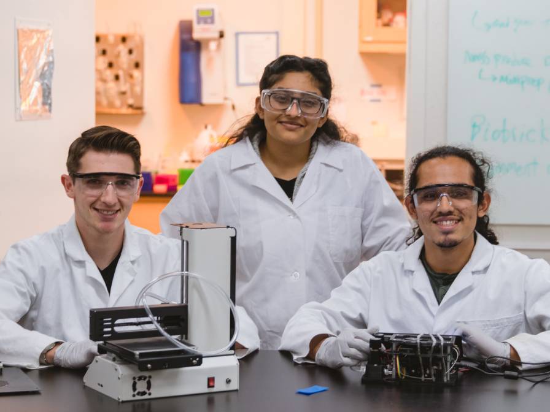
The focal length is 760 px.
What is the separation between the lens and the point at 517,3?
103 inches

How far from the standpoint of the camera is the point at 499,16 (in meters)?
2.63

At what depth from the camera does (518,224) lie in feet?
8.73

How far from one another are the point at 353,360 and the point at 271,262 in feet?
2.28

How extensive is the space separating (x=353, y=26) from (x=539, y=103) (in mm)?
2404

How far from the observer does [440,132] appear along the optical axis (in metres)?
2.68

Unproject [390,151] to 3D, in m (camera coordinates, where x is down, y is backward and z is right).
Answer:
(-0.33, -4.64, 0.71)

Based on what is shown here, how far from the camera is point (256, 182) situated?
7.46ft

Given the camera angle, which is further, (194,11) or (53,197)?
(194,11)

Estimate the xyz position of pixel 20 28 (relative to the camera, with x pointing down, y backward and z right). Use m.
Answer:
(-0.59, -2.55, -0.84)

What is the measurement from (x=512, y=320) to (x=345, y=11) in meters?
3.39

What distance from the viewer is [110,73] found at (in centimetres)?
488

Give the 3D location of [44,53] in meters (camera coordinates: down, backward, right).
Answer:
(-0.54, -2.69, -0.81)

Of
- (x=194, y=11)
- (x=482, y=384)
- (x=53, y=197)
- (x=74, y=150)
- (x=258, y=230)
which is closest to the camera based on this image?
(x=482, y=384)

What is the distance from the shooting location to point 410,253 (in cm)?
195

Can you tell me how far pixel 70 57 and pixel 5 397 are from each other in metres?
1.76

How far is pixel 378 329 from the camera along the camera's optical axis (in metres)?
1.68

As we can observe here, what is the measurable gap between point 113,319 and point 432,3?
1.76m

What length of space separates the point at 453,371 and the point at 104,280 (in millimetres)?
863

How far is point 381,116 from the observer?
16.0 ft

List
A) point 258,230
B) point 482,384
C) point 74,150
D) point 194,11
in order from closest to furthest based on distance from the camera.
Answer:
point 482,384
point 74,150
point 258,230
point 194,11

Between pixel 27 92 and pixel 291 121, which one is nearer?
pixel 291 121

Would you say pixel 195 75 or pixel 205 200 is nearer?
pixel 205 200
